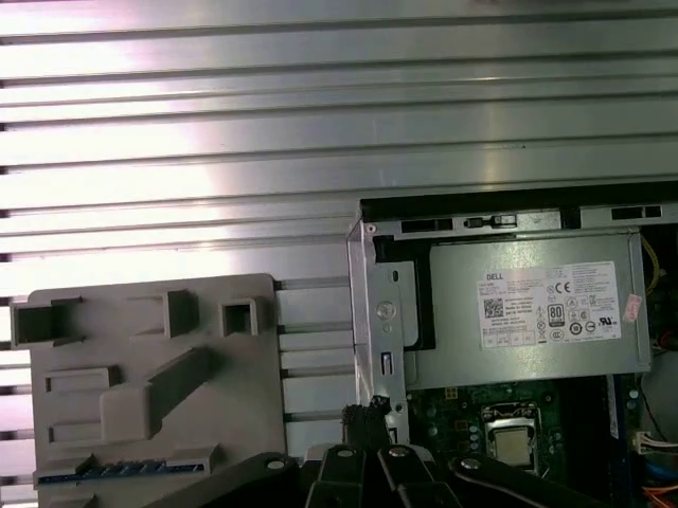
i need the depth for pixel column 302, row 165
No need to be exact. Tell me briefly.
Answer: Depth: 38 cm.
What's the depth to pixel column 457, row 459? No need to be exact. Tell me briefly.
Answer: Pixel column 457, row 459 sits about 11 cm away.
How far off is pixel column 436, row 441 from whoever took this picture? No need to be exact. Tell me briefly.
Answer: 36 cm or so.
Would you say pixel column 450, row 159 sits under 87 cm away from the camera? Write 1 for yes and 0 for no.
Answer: 1
